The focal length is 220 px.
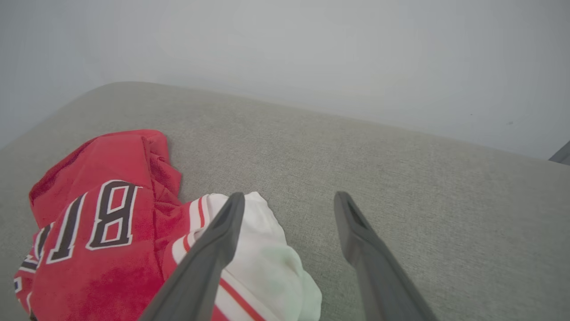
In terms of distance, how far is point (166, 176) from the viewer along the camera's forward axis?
25.7 centimetres

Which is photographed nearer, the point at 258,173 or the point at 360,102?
the point at 258,173

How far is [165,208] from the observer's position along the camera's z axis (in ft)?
0.70

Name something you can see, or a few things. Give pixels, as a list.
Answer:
- garment (111,249)

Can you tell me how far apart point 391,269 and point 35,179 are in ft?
1.54

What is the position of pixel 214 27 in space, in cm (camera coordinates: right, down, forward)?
(-14.8, -28.1, 46.5)

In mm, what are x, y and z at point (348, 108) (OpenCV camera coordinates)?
(136, -111, 473)

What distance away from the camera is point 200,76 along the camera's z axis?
1.884ft

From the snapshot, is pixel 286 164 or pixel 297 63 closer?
pixel 286 164

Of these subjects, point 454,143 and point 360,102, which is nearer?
point 454,143

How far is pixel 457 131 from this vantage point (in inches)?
16.39

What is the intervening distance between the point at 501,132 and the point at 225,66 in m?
0.58

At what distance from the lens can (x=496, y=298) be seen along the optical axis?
0.17 metres

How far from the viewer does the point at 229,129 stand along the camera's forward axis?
0.34 metres

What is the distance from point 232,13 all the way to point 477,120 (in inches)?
19.67

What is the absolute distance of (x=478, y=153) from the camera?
28.6 centimetres

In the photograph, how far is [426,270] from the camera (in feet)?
0.62

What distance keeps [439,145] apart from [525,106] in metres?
0.20
